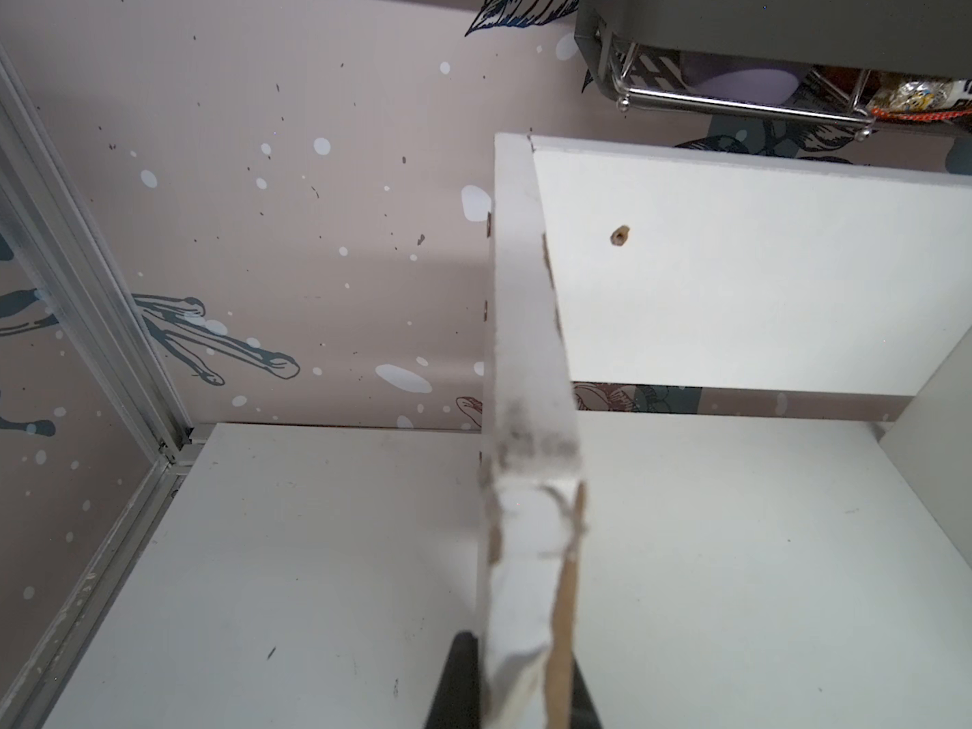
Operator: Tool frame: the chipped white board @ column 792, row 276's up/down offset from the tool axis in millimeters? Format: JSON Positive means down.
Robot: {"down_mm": -52}
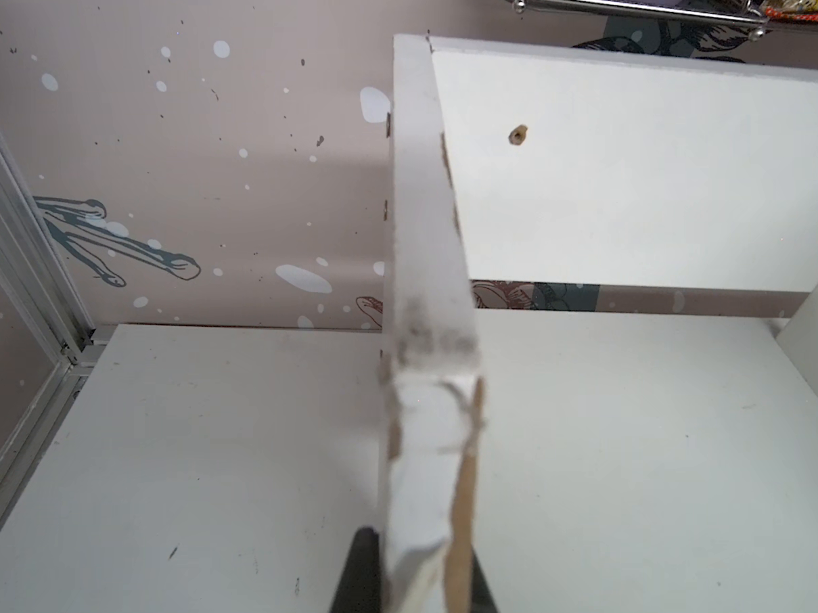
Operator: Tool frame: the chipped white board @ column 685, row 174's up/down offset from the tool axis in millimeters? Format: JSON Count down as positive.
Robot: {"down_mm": -51}
